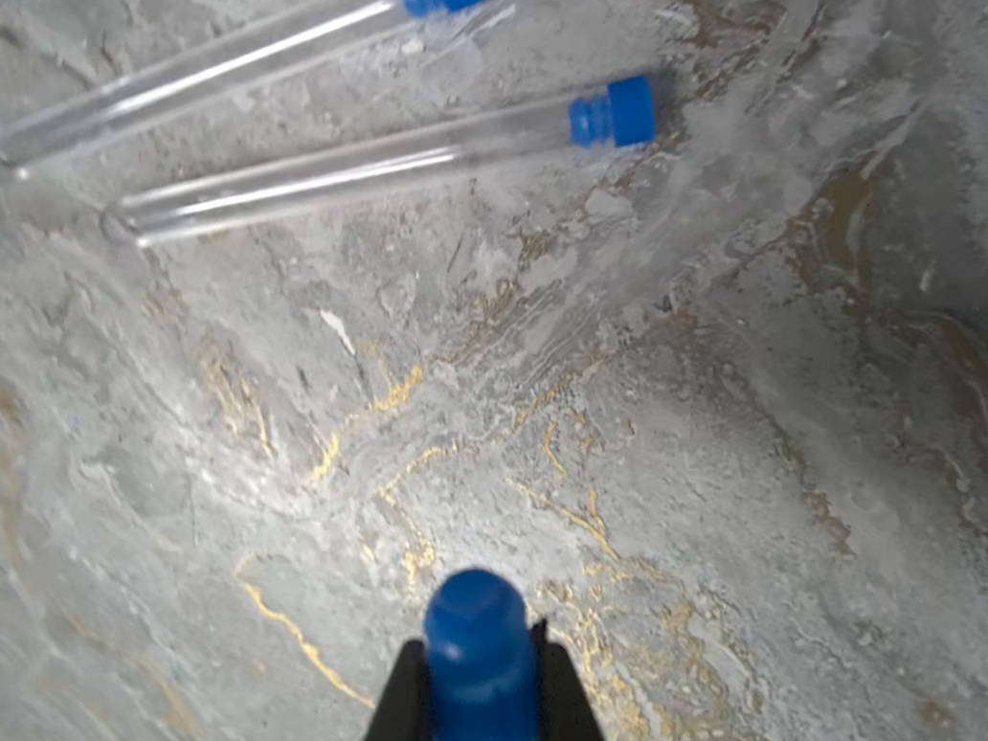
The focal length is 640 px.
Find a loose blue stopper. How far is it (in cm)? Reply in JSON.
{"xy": [479, 672], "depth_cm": 8.1}
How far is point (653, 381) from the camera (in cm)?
17.6
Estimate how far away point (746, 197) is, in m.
0.172
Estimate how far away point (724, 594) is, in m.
0.176
